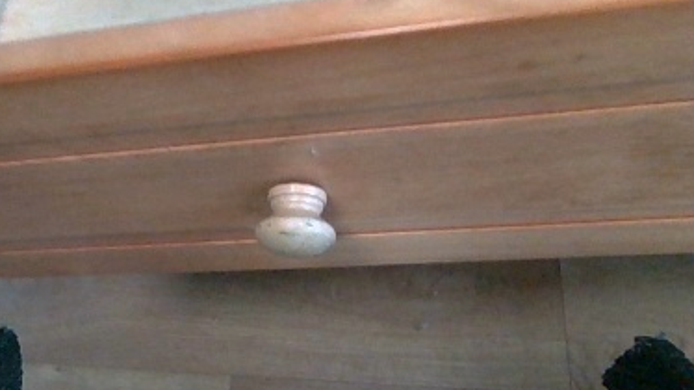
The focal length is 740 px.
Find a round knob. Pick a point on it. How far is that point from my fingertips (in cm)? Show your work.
Where the fingertips would meet: at (304, 355), depth ≈ 10.0 cm
Round knob: at (292, 231), depth ≈ 21.7 cm
Forward = object depth - fingertip depth = 21.7 - 10.0 = 11.7 cm
Right of the fingertips ≈ 0.5 cm
Down from the fingertips ≈ -1.0 cm
Distance = sqrt(forward^2 + right^2 + down^2) = sqrt(11.7^2 + 0.5^2 + (-1.0)^2) = 11.8 cm
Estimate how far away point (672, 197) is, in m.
0.220
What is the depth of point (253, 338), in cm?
56.2
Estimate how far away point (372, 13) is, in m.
0.165
